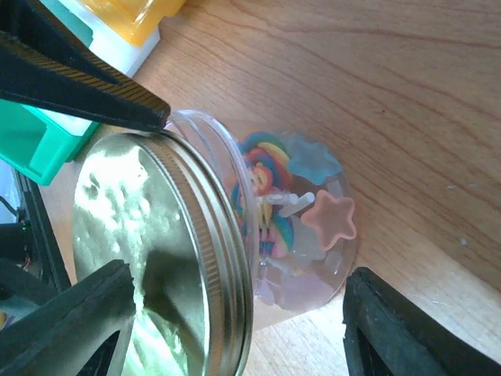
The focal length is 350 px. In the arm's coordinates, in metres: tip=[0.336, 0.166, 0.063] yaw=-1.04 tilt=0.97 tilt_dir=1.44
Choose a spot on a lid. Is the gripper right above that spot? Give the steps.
Lid: at (152, 209)
Going straight down, the gripper lands at: (241, 284)
Offset right in the image ≈ -0.007 m
Offset up in the image ≈ 0.020 m
Image right, in the arm's axes = (cos(yaw), sin(yaw)) = (cos(-1.04), sin(-1.04)) = (0.506, -0.862)
Image up, in the arm's axes = (-sin(yaw), cos(yaw)) = (0.862, 0.506)
Move = offset right * image right + offset up * image up = -0.007 * (0.506, -0.862) + 0.020 * (0.862, 0.506) = (0.014, 0.016) m
New position = tip + move = (0.336, 0.166) + (0.014, 0.016) = (0.350, 0.182) m
Distance to move = sqrt(0.014^2 + 0.016^2) = 0.021 m
Lined up (within 0.02 m)? 0.021 >= 0.02, so no
